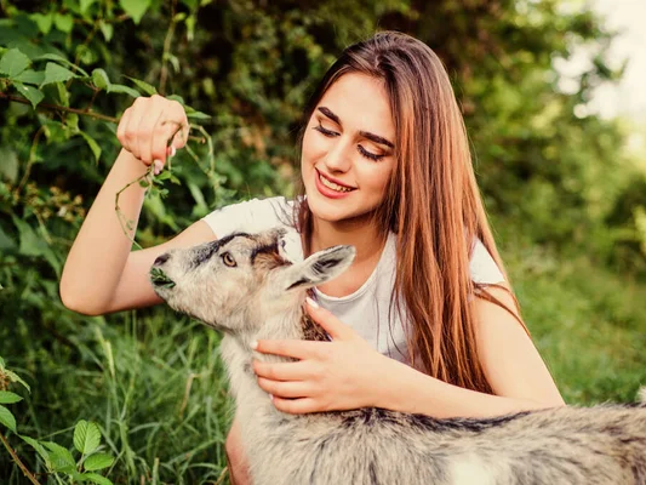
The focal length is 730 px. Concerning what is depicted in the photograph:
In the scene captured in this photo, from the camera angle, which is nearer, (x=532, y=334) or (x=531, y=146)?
(x=532, y=334)

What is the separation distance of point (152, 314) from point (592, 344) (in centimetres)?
402

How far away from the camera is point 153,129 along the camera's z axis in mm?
2359

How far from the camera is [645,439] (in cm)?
214

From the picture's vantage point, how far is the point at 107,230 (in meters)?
2.59

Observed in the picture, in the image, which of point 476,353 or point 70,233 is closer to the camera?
point 476,353

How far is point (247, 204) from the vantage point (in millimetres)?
3369

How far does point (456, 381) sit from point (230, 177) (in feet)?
8.70

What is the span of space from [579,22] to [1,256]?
7.48 m

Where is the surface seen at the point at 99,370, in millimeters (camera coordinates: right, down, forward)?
(-1249, 716, 4067)

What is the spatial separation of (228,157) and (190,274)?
2.90m

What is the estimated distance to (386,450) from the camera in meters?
2.26

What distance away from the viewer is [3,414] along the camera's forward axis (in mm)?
1928

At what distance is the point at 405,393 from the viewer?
245cm

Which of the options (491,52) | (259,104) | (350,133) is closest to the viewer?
(350,133)

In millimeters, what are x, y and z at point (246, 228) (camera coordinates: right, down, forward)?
(-309, -56, 2944)

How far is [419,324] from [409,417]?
1.94 feet

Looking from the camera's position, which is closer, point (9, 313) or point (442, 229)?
point (442, 229)

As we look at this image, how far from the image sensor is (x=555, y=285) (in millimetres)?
8558

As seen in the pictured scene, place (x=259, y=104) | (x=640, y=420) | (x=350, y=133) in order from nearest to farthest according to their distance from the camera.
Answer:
(x=640, y=420), (x=350, y=133), (x=259, y=104)

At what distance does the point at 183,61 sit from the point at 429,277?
3031 millimetres

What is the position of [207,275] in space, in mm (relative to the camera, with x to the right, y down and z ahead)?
(-406, 117, 2563)

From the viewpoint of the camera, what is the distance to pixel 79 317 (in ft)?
13.4
